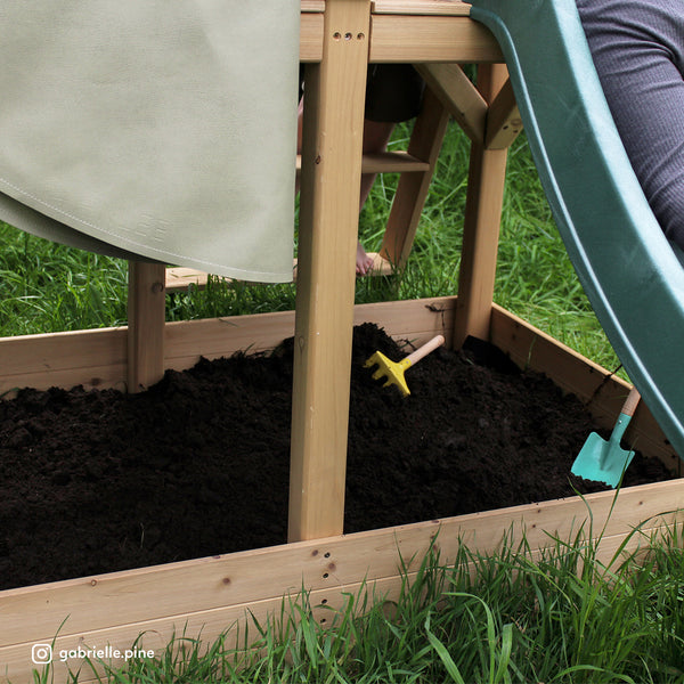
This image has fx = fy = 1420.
distance the ladder rung @ column 385, row 163 to the rake head @ column 389, row 371 (feet) = 1.8
the rake head @ column 389, row 371 width (feet) = 0.2
approx. length of the rake head @ column 389, row 371 (feet) = 0.3
viewer distance to the ladder rung @ column 385, row 163 (feet) = 10.3
the teal toy shovel @ column 608, row 452 width (feet) = 0.3
the teal toy shovel @ column 608, row 452 longest visible dimension (feet) = 0.6
measured depth of the teal toy shovel @ column 608, row 452 (feet) = 8.6
